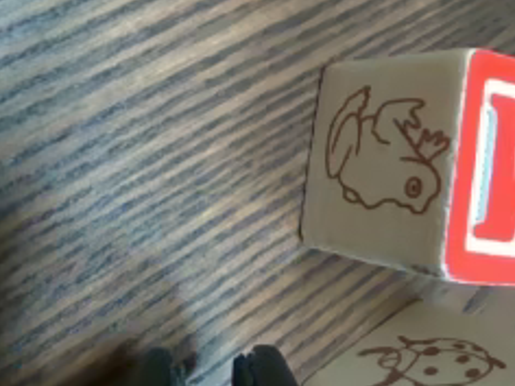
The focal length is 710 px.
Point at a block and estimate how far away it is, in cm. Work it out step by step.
Pixel: (461, 134)
Opposite edges: (444, 278), (469, 50)
Size in the image = √((469 - 444)² + (278 - 50)²) = 229 px
Actual size ≈ 2.9 cm
Distance from the camera = focal length · actual size / size in the image = 710 · 2.9 / 229 = 9.0 cm
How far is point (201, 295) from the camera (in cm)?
10.7
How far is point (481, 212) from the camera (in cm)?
9.0
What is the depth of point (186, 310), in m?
0.105
